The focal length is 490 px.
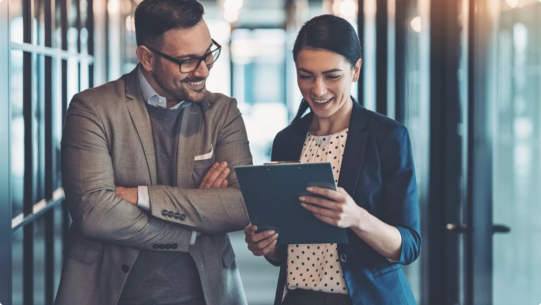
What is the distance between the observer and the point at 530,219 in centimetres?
198

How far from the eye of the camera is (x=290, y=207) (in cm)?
135

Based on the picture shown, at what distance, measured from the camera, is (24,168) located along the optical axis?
2.16 metres

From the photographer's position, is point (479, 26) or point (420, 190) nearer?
point (479, 26)

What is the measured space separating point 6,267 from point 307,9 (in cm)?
716

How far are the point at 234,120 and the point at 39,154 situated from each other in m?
1.20

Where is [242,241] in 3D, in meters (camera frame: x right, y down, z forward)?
(-0.39, 1.23, 6.78)

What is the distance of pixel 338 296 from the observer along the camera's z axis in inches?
57.8

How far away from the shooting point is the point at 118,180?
1640mm

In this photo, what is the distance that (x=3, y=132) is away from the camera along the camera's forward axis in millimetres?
1723

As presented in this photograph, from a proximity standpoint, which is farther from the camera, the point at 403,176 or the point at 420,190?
the point at 420,190

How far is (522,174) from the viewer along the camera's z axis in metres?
2.02

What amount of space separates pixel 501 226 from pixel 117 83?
175 centimetres

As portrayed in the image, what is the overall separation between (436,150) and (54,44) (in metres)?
2.25

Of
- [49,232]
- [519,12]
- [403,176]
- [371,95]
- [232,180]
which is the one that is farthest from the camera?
[371,95]

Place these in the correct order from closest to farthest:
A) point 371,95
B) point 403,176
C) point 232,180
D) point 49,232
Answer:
point 403,176 < point 232,180 < point 49,232 < point 371,95

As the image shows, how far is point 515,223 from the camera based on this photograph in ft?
6.91

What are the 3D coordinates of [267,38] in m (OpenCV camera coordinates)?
(-0.05, -2.16, 9.28)

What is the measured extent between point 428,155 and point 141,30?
1801 millimetres

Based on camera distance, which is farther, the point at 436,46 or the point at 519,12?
the point at 436,46

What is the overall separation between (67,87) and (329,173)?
2.48 m

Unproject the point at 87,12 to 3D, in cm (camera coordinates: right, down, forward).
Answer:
(-147, -112, 394)

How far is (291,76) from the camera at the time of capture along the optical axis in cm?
850
